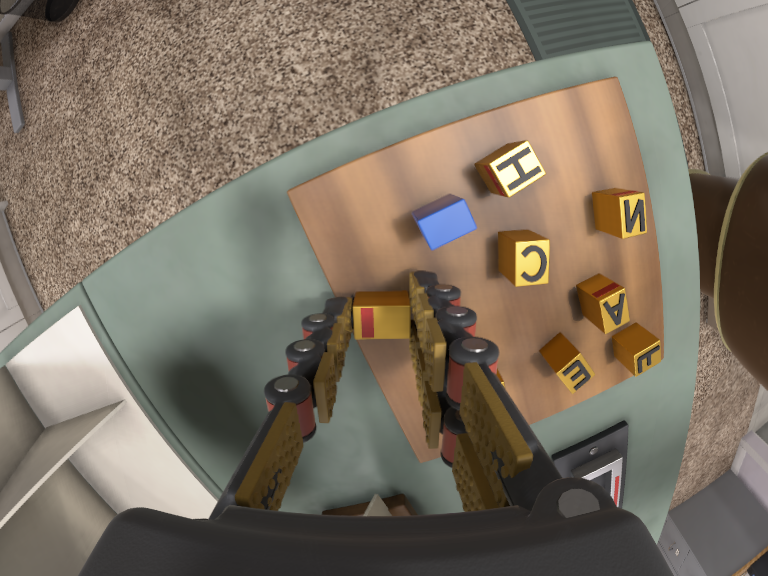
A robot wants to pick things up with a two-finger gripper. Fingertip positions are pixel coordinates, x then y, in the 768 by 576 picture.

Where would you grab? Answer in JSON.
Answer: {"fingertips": [[605, 247], [612, 170]]}

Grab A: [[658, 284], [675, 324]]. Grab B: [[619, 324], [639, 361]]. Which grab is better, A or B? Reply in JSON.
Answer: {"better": "B", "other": "misses"}

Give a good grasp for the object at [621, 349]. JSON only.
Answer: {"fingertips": [[601, 389], [657, 294]]}

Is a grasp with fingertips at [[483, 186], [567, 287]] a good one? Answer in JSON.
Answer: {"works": false, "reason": "blocked"}

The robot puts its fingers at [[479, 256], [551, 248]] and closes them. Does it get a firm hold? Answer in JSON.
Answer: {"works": true}

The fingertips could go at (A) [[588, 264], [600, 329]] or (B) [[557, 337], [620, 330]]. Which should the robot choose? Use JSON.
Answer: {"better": "A", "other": "slips"}

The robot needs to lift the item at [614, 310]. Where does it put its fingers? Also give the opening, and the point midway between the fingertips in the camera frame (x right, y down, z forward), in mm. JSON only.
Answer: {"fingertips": [[593, 260], [597, 333]], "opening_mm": 48, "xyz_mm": [125, 6, 187]}

